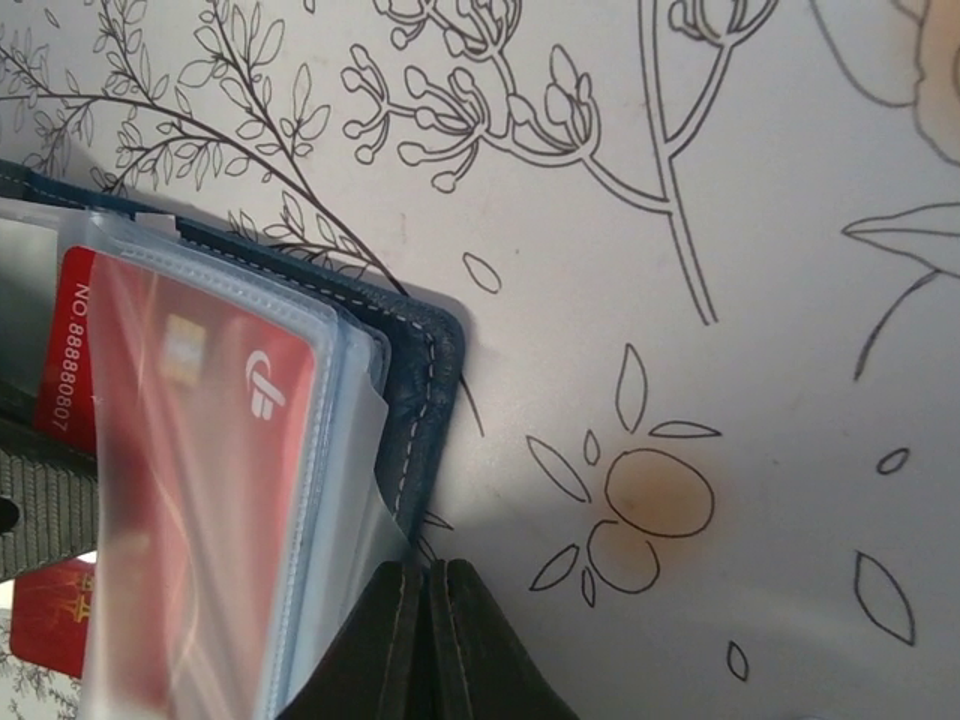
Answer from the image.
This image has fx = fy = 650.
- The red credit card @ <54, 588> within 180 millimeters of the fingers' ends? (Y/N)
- Y
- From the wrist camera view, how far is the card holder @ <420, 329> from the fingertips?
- 39 millimeters, roughly.
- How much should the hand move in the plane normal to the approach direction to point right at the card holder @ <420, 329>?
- It's 2 millimeters left and 38 millimeters up in the gripper's frame.
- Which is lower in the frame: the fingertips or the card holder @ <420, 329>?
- In the frame, the fingertips appear lower than the card holder @ <420, 329>.
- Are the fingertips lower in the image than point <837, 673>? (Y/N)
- N.
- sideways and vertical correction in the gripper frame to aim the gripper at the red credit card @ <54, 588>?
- Move 74 millimeters left and 22 millimeters down.
